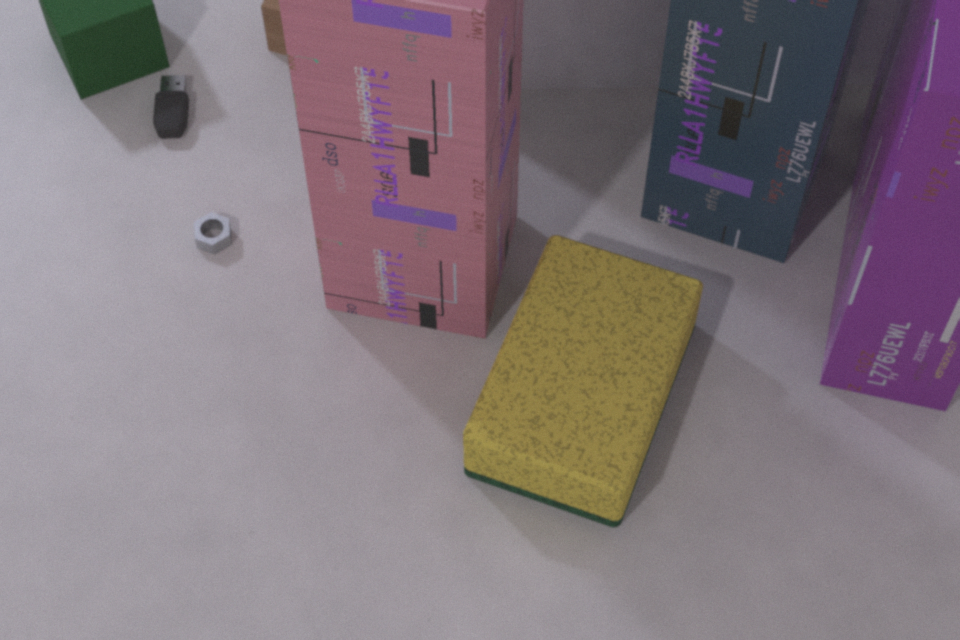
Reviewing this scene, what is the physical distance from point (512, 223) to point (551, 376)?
0.330 feet

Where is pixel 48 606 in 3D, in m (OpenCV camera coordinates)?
(-0.176, 0.117, 0.677)

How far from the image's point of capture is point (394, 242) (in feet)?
2.27

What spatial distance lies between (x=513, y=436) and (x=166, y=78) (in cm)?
27.1

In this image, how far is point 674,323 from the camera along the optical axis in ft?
2.31

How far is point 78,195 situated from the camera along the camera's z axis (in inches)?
30.86

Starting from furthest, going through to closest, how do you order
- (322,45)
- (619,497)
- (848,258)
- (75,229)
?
(75,229) > (848,258) > (619,497) > (322,45)

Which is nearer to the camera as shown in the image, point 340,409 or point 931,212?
point 931,212

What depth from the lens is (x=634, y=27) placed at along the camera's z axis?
2.557 ft

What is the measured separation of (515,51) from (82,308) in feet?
0.78

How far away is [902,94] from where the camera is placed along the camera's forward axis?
0.63m

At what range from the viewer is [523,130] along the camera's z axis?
0.80 m

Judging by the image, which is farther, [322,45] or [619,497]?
[619,497]

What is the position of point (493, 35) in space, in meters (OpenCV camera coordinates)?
(0.005, -0.101, 0.587)

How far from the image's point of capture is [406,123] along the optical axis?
62.0cm

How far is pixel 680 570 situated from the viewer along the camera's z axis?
0.68 meters

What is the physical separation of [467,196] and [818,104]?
0.480 feet

